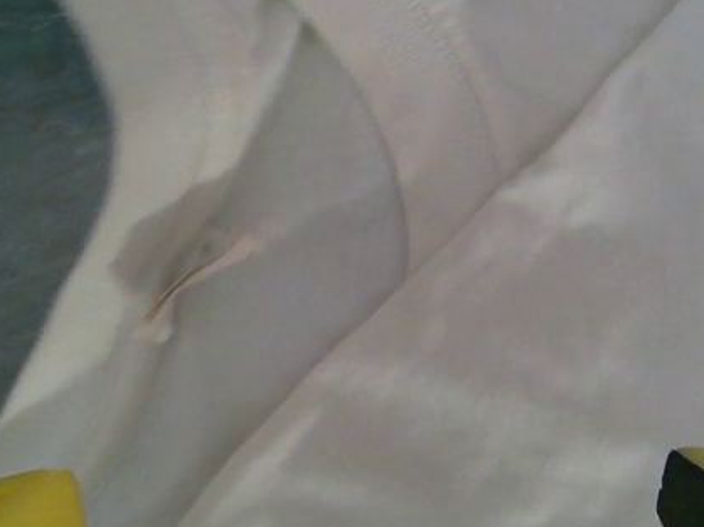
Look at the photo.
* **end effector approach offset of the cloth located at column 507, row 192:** 67 mm
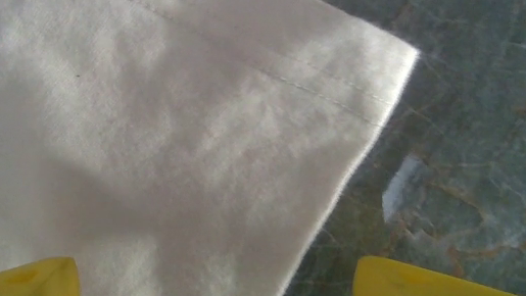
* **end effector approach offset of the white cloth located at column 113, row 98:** 33 mm
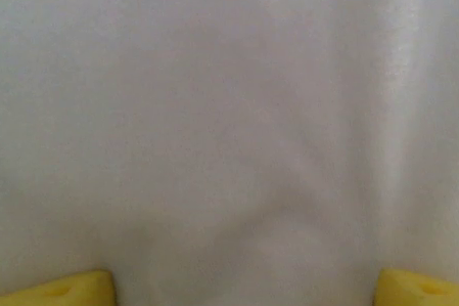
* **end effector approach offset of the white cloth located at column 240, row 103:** 26 mm
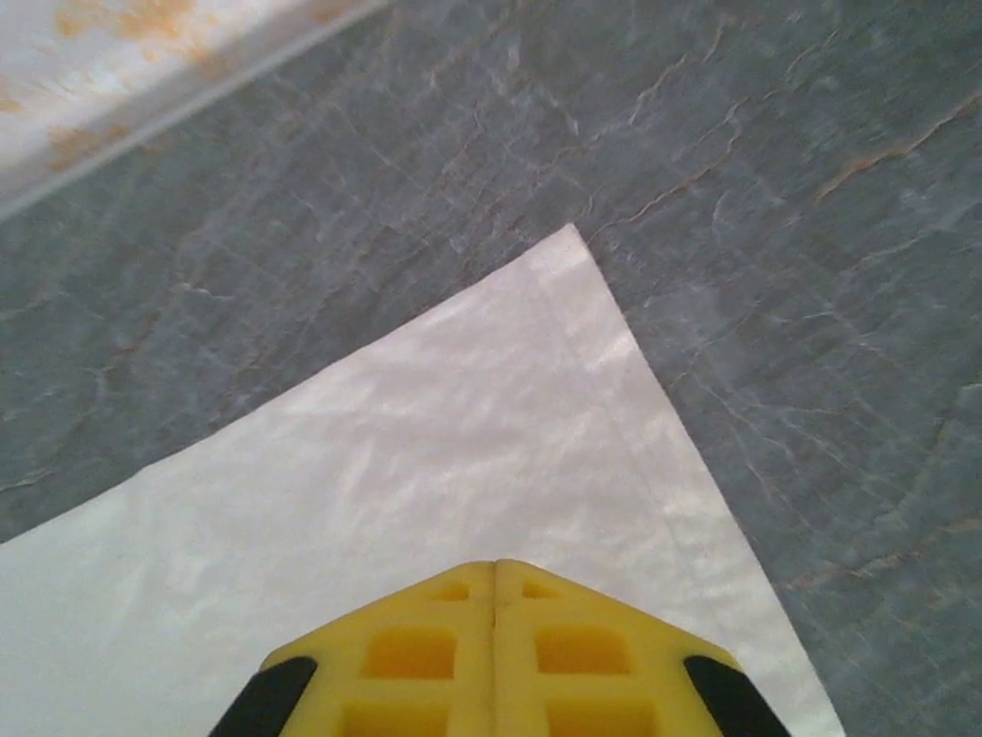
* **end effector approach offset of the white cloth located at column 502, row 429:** 111 mm
